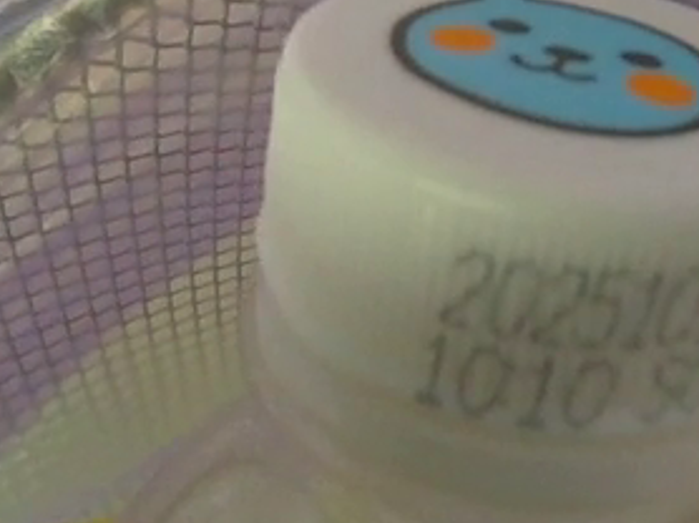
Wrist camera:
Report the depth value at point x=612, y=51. The camera's distance to point x=612, y=51 comes out to 3.3 in.
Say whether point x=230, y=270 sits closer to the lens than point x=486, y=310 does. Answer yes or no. no
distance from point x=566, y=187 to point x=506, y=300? The distance from point x=566, y=187 to point x=506, y=300 is 0.4 in.
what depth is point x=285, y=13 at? The depth at point x=285, y=13 is 3.7 in.
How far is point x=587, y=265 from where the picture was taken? The depth at point x=587, y=265 is 2.8 in.
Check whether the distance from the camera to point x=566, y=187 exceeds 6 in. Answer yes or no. no
